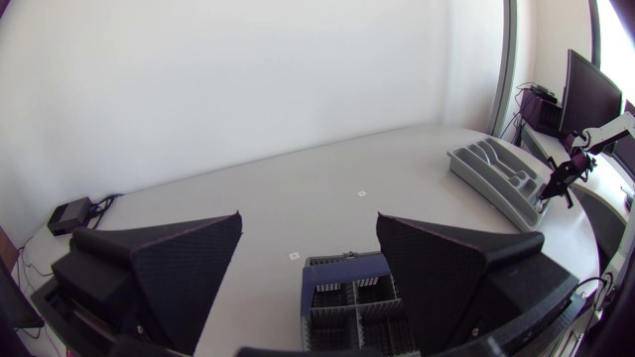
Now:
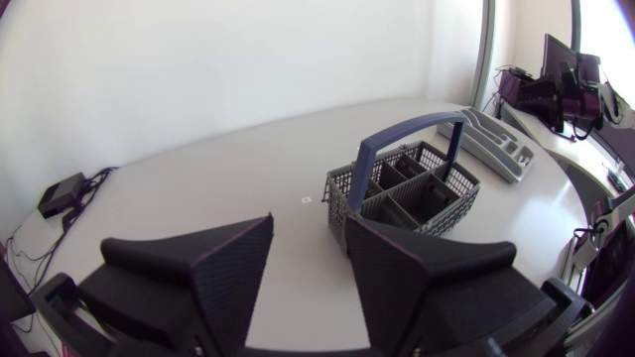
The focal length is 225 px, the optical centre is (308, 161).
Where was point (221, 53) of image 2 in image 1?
[217, 85]
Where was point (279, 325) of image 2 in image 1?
out of view
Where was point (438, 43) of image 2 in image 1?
[456, 63]
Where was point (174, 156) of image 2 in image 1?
[173, 188]
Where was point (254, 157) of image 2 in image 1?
[249, 199]
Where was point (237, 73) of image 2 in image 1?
[235, 106]
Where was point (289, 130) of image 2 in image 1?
[289, 167]
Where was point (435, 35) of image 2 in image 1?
[453, 54]
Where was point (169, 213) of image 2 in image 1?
hidden
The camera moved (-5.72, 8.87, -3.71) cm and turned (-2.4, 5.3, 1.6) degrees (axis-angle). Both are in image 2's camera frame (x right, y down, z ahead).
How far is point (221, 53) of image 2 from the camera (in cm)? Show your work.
Same point in image 1: (217, 85)
Lens distortion: too large to triangulate
Estimated depth: about 56.7 cm
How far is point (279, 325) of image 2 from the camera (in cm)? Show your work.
Same point in image 1: out of view, so can't triangulate
Estimated depth: about 24.7 cm
